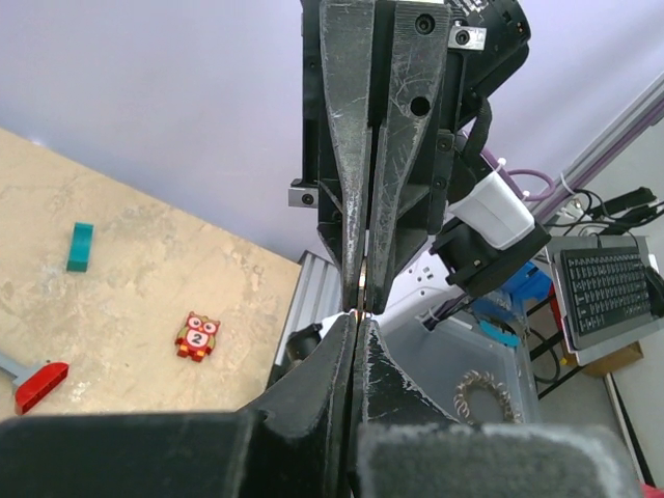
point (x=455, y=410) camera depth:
837 mm.
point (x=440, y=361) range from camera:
904 mm.
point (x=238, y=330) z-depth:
753 mm.
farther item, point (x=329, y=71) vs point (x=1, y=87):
Point (x=1, y=87).
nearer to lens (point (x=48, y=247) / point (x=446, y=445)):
Point (x=446, y=445).
